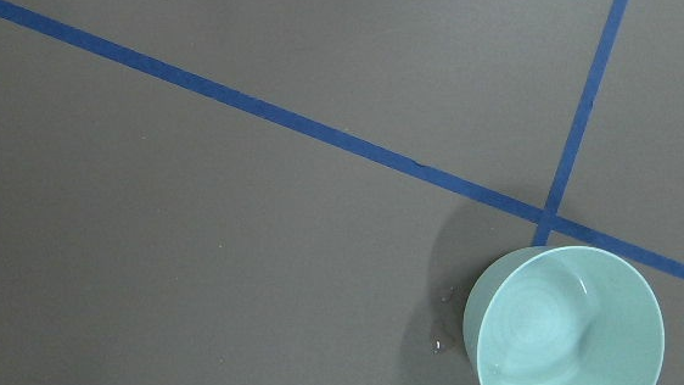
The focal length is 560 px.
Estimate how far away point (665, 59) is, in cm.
38.2
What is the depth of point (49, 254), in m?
0.336
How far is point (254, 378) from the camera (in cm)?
35.1
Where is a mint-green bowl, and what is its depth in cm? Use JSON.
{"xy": [564, 323], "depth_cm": 36.8}
